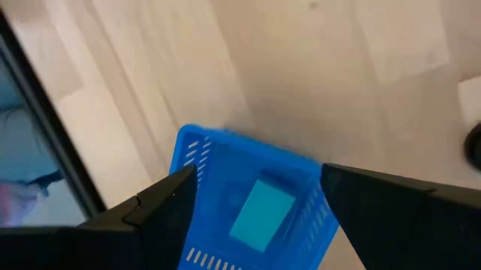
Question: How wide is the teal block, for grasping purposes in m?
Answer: 0.035 metres wide.

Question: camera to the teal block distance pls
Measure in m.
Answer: I'd estimate 0.199 metres.

